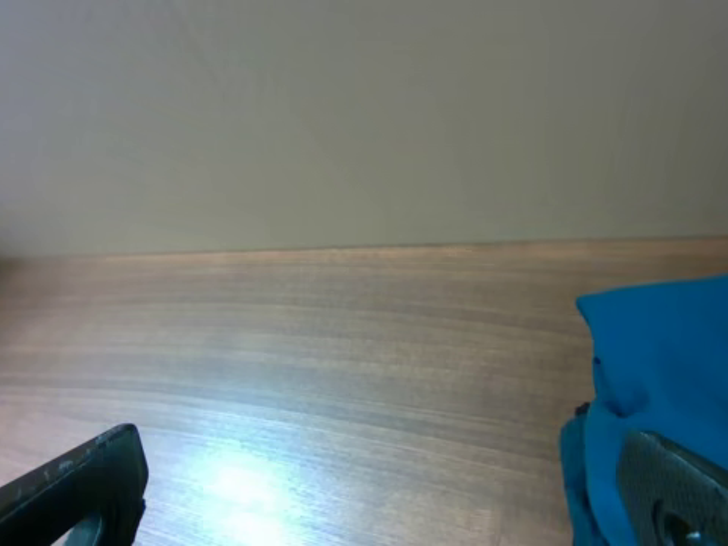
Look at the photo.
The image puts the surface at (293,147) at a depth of 537 millimeters.
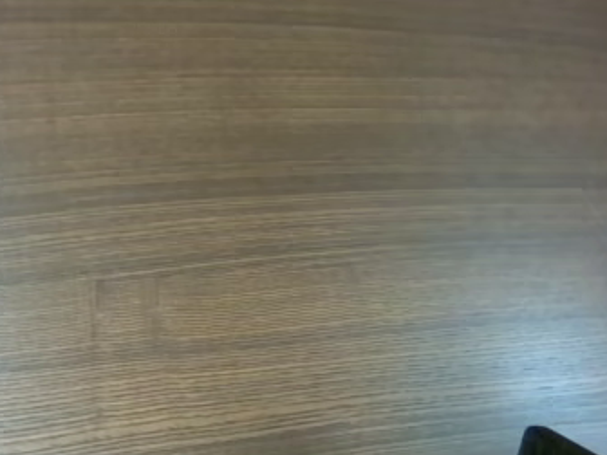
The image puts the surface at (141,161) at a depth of 378 millimeters.
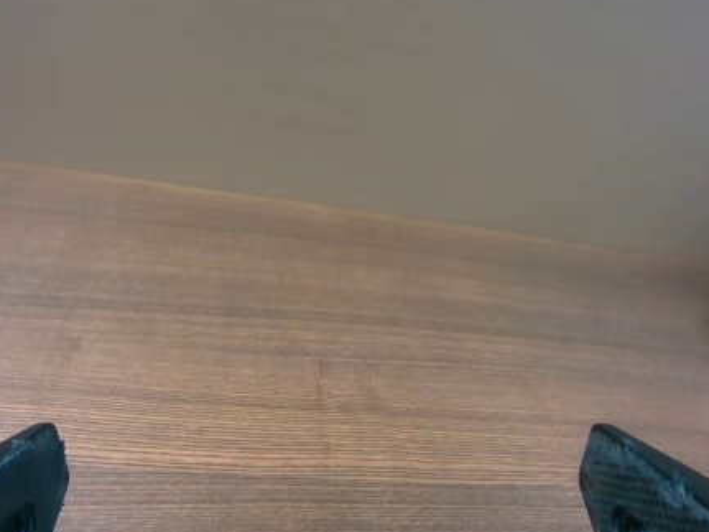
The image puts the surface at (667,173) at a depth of 684 millimeters.
